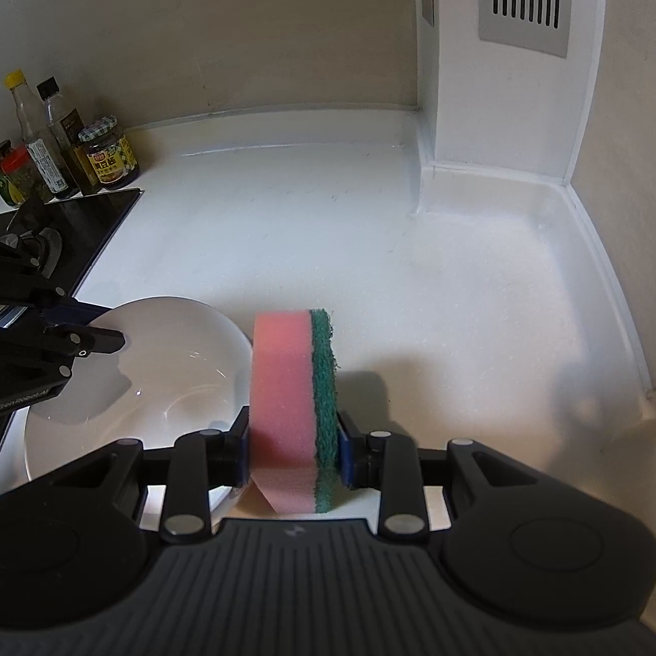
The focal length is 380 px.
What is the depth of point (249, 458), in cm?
11.8
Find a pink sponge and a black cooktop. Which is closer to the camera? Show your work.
Pink sponge: at (285, 404), depth ≈ 12.6 cm
Black cooktop: at (93, 212), depth ≈ 46.0 cm
Compare the depths: 12.6 < 46.0
Closer: pink sponge
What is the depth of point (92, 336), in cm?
20.7
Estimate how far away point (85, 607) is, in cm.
3.4
